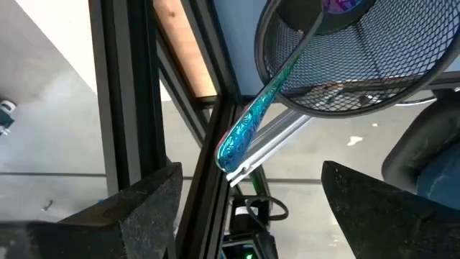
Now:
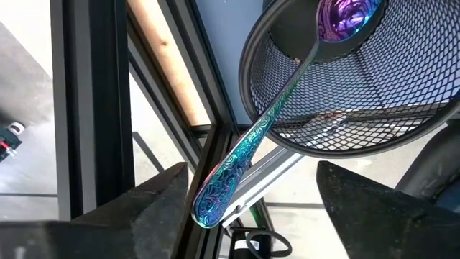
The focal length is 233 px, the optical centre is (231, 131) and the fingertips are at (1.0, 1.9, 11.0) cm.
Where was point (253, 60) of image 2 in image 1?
[267, 30]
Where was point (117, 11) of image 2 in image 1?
out of view
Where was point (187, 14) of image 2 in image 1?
out of view
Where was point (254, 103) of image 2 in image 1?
[266, 68]
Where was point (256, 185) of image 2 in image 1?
[261, 148]
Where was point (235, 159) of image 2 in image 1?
[250, 117]
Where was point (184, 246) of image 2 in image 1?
[197, 207]
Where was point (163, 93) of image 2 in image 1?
[171, 65]
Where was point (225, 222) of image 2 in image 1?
[232, 182]
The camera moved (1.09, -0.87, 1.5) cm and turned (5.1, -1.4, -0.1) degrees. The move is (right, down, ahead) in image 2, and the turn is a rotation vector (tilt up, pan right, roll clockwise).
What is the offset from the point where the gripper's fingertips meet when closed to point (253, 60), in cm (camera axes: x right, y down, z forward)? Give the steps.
In image 1: (267, 30)
Lens distortion: small
With the camera's turn undone = (267, 30) rotated by (-5.1, 1.4, 0.1) degrees = (272, 54)
Parallax in x = 272 - 253 = 19 px
Pixels from centre = 272 - 231 = 41 px
Depth = (focal length * move right - pixels from centre * move ahead) / parallax = (233 * 1.09 - 41 * 1.5) / 19 = (253.97 - 61.5) / 19 = 192.47 / 19 = 10.1 cm
Right of the camera = (x - centre x) * depth / focal length = (253 - 231) * 10.1 / 233 = 1.0 cm
Down from the camera = (y - centre y) * depth / focal length = (60 - 131) * 10.1 / 233 = -3.1 cm
From the fingertips = (right, down, depth) - fingertips = (1.0, -3.1, 10.1) - (1.0, 1.9, 11.0) = (0.0, -5.0, -0.9) cm
Would closing now pinch that exact spot? no
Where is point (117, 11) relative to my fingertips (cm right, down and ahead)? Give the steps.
In image 1: out of view, so can't triangulate
Depth ≈ 9.6 cm
Right of the camera = (x - centre x) * depth / focal length = (117 - 231) * 9.6 / 233 = -4.7 cm
Down from the camera = (y - centre y) * depth / focal length = (11 - 131) * 9.6 / 233 = -4.9 cm
From the fingertips = (right, down, depth) - fingertips = (-4.7, -4.9, 9.6) - (1.0, 1.9, 11.0) = (-5.7, -6.8, -1.4) cm
Would closing now pinch that exact spot? no
